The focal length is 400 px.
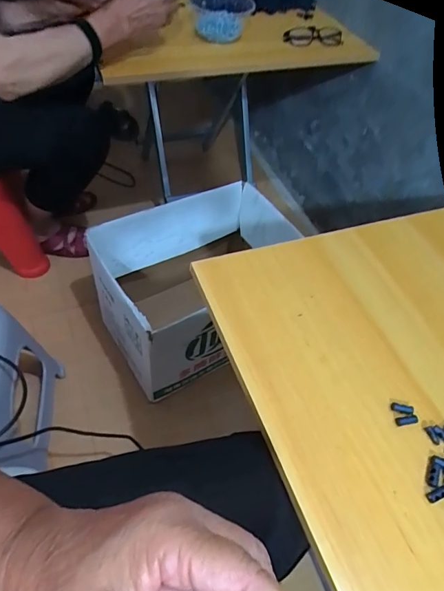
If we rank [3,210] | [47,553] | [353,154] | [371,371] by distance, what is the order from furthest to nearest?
[353,154], [3,210], [371,371], [47,553]

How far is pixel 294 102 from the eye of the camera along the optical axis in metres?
1.325

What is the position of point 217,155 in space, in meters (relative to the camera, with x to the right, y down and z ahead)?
(-0.016, -0.535, 1.551)

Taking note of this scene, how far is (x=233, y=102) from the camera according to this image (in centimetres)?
130.9

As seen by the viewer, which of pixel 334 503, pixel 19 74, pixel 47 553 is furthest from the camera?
pixel 19 74

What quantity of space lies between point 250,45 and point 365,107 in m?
0.326

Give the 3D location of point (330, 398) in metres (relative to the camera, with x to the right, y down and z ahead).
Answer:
(0.102, 0.097, 0.379)

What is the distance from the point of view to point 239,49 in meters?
0.900

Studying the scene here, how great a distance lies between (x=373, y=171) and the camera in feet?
3.388

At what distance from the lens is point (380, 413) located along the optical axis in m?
0.374

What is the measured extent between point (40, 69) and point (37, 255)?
48.0 centimetres

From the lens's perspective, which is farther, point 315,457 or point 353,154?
point 353,154

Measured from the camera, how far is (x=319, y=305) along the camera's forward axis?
44.6 centimetres

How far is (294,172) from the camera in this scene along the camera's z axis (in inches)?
53.72

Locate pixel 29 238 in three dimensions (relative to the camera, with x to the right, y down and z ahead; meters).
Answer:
(-0.465, -0.138, 0.968)

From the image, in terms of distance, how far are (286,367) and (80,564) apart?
0.257 m

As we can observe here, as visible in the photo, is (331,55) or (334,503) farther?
(331,55)

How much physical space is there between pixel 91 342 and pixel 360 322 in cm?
69.0

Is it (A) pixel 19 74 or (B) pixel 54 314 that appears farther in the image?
(B) pixel 54 314

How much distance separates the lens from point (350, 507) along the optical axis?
321 mm

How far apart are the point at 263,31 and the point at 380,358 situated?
2.905 ft

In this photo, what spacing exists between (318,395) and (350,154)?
2.900 feet

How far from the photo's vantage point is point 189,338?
0.732 metres
